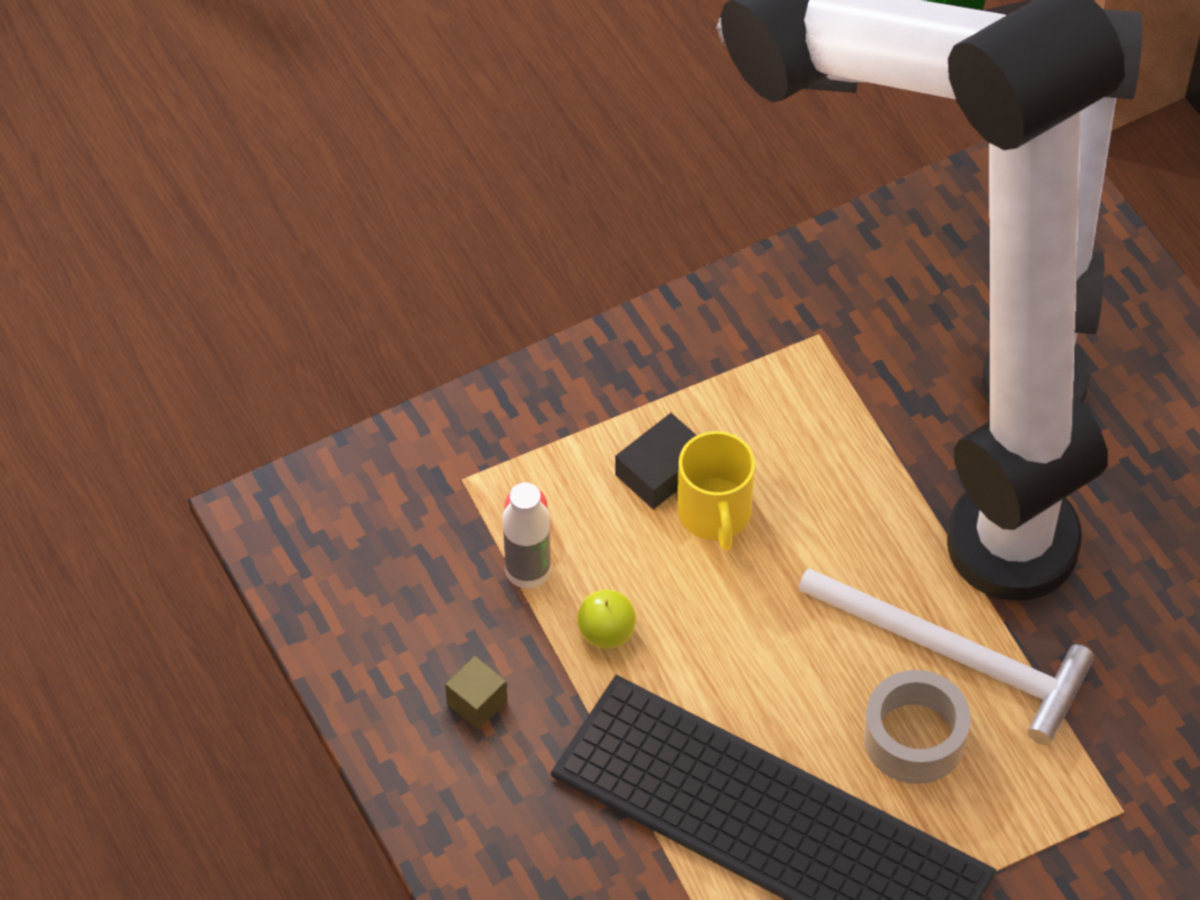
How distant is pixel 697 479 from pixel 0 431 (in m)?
1.297

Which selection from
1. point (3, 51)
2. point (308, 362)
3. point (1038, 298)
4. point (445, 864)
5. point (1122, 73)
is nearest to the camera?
point (1122, 73)

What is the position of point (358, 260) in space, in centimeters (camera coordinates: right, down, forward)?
(-34.0, -26.7, 439.7)

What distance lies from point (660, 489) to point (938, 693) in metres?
0.373

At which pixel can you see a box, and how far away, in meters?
[654,460], 3.305 meters

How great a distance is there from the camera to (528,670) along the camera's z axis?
126.61 inches

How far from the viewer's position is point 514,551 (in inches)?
126.35

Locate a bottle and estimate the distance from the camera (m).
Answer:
[526, 538], 3.181 m

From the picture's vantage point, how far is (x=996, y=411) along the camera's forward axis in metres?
3.064

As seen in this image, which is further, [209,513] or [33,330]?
[33,330]

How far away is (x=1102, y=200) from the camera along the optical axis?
11.624 feet

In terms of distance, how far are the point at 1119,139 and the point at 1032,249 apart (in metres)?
1.707

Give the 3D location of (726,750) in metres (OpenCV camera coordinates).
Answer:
(0.127, 0.303, 3.146)

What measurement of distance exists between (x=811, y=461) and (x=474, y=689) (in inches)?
18.31

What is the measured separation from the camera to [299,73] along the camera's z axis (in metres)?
4.582

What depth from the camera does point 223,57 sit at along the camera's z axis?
15.090ft

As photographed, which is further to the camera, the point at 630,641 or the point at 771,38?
the point at 630,641

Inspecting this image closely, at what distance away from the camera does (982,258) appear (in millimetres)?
3499

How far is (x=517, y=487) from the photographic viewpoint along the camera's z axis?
124.51 inches
